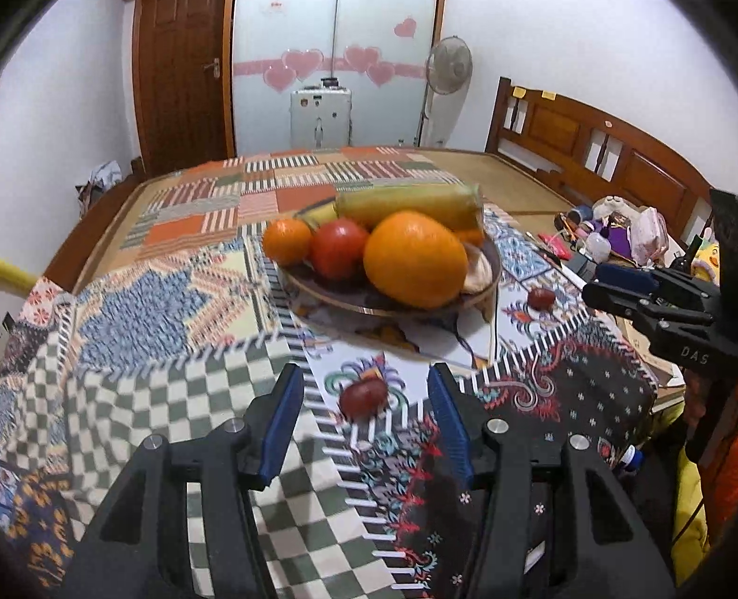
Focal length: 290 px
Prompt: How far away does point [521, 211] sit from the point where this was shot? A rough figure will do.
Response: 0.87m

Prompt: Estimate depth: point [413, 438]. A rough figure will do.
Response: 0.14m

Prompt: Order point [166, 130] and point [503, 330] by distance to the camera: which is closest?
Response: point [503, 330]

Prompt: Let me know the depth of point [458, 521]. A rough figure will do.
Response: 0.11m

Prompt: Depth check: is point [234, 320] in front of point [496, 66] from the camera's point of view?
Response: yes

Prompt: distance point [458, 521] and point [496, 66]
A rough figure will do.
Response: 2.02m

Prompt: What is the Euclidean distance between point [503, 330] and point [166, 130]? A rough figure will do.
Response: 2.86m

